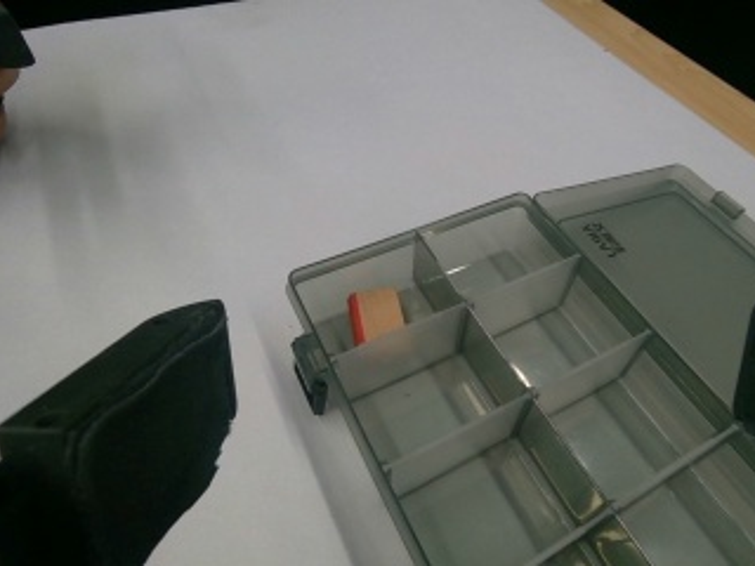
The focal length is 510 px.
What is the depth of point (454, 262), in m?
0.280
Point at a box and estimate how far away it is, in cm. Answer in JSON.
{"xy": [557, 446], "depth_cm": 19.2}
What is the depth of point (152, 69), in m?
0.391
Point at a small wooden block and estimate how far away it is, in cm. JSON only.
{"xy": [373, 312], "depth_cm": 24.6}
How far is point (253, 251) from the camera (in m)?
0.288
